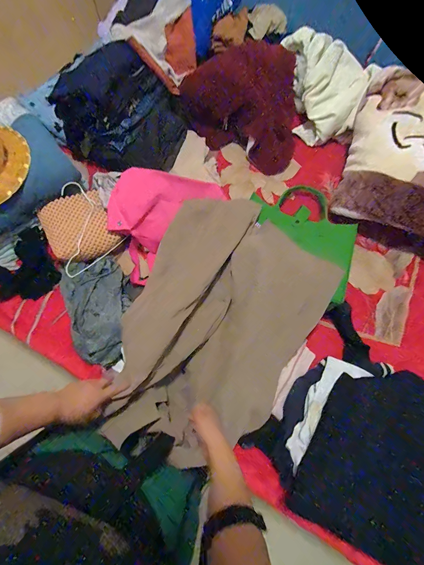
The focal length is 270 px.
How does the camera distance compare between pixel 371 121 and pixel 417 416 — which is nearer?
pixel 417 416

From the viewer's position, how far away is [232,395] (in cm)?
64.9

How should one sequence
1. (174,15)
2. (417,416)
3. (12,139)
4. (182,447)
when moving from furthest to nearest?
(174,15), (12,139), (182,447), (417,416)

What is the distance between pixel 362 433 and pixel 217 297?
1.382ft

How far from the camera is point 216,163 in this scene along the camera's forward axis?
3.126 feet

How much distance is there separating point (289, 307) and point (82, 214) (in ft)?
2.10

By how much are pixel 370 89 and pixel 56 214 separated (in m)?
1.02

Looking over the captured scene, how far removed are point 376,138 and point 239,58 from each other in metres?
0.57

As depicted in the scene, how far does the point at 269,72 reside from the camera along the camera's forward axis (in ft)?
3.30

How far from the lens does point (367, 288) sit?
825 millimetres

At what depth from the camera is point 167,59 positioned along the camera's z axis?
89.0 cm

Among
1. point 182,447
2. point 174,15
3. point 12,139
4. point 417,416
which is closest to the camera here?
point 417,416

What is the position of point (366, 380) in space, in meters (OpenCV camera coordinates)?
(0.357, 0.228, 0.630)

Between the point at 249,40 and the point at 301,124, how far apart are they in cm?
37.6

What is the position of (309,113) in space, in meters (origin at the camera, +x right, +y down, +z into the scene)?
(0.339, -0.586, 0.942)

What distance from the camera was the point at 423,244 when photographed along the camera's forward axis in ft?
2.58

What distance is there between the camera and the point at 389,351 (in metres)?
0.75

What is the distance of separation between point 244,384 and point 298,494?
233mm

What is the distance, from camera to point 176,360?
0.63 metres

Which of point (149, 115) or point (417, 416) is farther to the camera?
point (149, 115)

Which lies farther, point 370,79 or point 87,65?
point 370,79

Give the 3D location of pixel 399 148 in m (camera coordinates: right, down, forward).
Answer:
(0.514, -0.369, 0.747)

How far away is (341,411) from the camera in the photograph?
0.62m
